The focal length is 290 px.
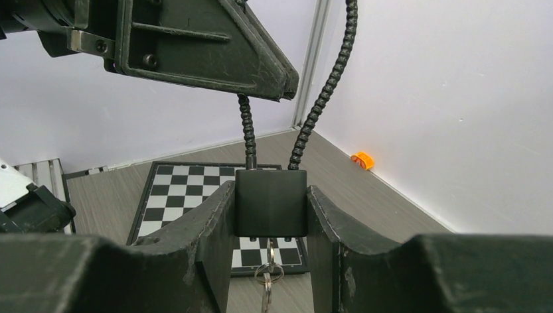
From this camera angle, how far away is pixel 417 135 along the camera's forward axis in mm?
718

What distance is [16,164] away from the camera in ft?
2.050

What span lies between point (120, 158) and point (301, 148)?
74.7 centimetres

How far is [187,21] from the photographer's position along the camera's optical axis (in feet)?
0.452

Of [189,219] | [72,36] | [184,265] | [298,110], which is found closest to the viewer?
[184,265]

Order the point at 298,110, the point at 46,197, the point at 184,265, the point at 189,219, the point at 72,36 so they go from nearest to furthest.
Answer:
the point at 184,265 → the point at 189,219 → the point at 72,36 → the point at 46,197 → the point at 298,110

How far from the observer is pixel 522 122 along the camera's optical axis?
21.51 inches

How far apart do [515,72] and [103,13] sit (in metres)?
0.679

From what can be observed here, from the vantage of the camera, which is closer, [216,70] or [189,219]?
[189,219]

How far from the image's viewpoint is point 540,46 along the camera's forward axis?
1.665 feet

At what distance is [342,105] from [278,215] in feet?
2.656

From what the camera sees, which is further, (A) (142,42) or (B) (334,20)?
(B) (334,20)

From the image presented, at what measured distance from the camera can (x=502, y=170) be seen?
0.586 m

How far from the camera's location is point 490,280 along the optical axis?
3.1 centimetres

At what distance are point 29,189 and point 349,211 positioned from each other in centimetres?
58.7

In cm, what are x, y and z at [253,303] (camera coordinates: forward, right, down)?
(45.5, -3.6, 23.5)

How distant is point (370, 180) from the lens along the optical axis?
798 mm

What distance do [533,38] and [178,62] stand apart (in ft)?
2.142

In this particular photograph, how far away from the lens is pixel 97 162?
2.377 feet

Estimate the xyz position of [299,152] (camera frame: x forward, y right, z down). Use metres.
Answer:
(0.140, 0.011, -0.002)

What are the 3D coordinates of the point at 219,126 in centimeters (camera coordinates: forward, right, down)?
(88.4, -17.5, -9.3)

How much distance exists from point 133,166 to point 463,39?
0.791 meters

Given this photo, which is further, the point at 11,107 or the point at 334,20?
the point at 334,20
